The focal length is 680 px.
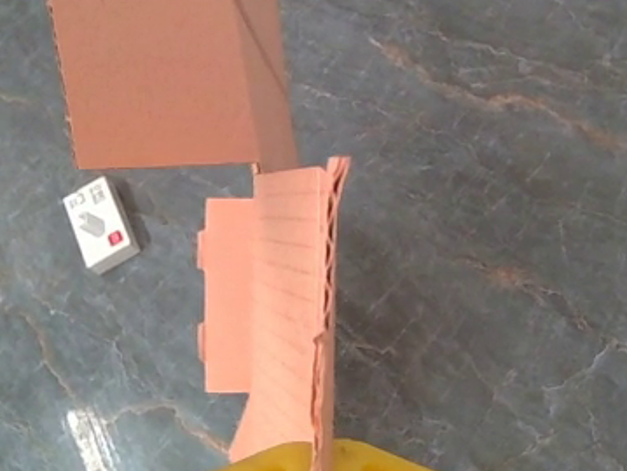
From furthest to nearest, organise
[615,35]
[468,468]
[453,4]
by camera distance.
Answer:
[453,4]
[615,35]
[468,468]

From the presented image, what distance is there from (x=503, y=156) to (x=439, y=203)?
48 millimetres

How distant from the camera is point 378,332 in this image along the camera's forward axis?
0.370 m

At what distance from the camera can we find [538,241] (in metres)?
0.369

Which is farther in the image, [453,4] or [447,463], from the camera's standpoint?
[453,4]

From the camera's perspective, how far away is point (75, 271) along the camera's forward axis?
42.9cm

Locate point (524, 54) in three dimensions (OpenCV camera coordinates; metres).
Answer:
(0.131, -0.112, 0.417)

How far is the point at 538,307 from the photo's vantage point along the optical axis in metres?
0.355

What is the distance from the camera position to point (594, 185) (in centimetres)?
37.4

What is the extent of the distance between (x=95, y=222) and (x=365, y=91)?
0.188 meters

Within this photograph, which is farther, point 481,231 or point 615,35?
point 615,35

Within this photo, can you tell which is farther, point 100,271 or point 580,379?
point 100,271

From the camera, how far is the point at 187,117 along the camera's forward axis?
125 mm

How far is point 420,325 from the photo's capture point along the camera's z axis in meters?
0.367

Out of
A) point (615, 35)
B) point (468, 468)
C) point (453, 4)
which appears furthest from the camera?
point (453, 4)

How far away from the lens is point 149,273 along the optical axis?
416 mm

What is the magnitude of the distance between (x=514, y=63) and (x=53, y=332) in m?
0.326

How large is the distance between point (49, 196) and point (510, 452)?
327 millimetres

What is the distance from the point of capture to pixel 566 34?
417 mm

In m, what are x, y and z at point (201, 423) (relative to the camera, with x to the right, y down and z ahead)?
(-0.060, 0.101, 0.372)

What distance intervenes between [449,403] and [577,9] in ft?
0.849

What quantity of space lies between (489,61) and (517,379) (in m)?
0.197

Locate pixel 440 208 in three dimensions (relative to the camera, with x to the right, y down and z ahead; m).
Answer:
(0.073, -0.016, 0.390)
